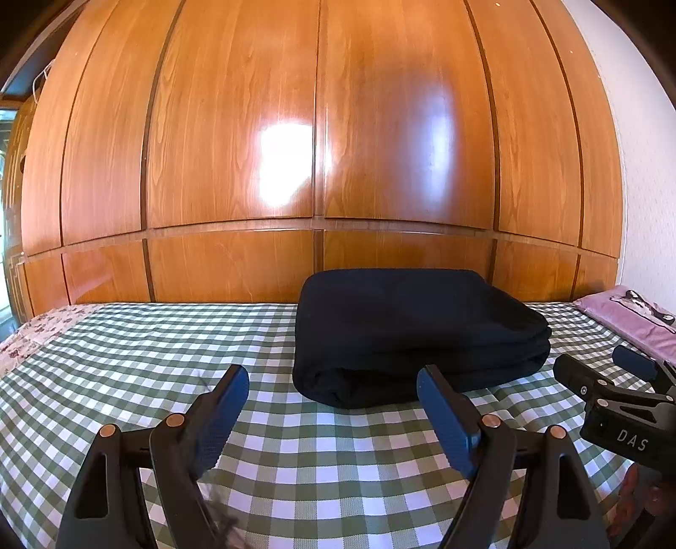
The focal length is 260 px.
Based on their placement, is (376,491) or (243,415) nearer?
(376,491)

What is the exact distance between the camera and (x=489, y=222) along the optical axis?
480 millimetres

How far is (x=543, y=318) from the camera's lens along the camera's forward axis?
217mm

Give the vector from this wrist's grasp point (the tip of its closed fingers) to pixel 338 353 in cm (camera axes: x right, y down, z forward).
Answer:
(0.5, 1.1, 6.4)

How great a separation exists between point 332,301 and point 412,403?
139 millimetres

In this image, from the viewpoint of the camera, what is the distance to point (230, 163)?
42.8 cm

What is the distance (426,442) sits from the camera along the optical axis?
16.9cm

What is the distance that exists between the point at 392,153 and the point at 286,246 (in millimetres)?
273

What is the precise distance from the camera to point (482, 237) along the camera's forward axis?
491 millimetres

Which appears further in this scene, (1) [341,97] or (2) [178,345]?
(1) [341,97]

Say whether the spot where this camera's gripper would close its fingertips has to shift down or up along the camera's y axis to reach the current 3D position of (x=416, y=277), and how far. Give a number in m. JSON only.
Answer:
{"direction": "up", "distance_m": 0.057}

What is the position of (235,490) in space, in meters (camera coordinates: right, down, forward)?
(-0.064, 0.130, 0.126)

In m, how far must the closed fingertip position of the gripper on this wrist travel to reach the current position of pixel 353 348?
0.068

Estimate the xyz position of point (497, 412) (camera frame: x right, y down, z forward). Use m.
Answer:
(0.146, 0.106, 0.179)

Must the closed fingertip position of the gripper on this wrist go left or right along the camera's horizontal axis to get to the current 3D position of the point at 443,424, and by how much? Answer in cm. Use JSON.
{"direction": "right", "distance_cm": 4.0}

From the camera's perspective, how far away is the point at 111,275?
47.7cm

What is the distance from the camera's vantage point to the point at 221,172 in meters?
0.432

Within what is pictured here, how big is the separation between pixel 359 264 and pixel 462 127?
0.378m

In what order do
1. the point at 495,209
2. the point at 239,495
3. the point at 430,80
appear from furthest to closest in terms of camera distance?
the point at 495,209
the point at 430,80
the point at 239,495

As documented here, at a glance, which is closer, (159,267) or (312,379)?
(312,379)

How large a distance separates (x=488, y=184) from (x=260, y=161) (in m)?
0.473

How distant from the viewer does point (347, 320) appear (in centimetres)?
24.0

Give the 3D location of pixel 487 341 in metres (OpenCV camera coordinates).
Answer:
(0.146, 0.045, 0.209)

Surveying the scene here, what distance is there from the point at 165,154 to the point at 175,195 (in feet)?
0.333

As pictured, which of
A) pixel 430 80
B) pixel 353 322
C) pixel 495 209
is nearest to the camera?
pixel 353 322

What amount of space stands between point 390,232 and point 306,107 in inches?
11.71

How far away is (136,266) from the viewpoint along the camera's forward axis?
1.562 ft
